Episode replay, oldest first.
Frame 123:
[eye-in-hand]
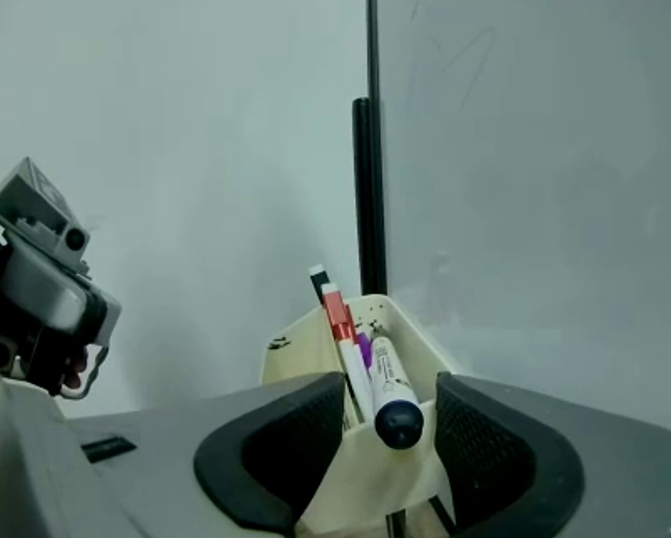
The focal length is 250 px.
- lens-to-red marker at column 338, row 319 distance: 18.2 centimetres
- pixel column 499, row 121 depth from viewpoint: 5.8 centimetres
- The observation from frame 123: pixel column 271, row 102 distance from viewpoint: 54.3 centimetres
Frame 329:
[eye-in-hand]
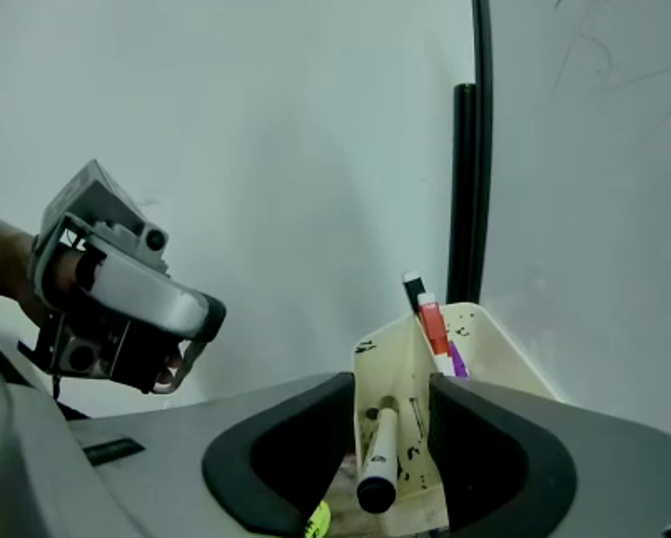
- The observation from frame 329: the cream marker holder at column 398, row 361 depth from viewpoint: 19.1 centimetres
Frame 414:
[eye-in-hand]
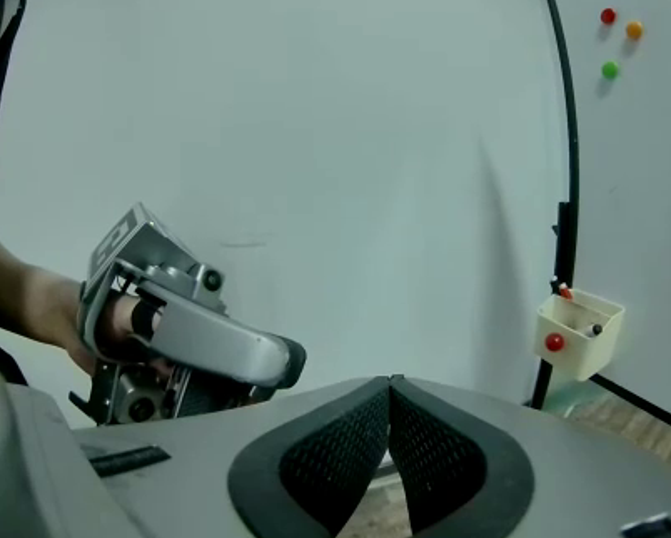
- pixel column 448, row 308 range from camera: 82.6 centimetres
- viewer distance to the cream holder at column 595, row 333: 22.8 centimetres
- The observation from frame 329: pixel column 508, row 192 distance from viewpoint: 12.3 centimetres
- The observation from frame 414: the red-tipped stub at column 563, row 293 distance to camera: 32.1 centimetres
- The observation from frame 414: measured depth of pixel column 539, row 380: 43.6 centimetres
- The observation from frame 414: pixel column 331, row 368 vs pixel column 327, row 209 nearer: pixel column 327, row 209
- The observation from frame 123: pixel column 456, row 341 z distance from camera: 10.5 centimetres
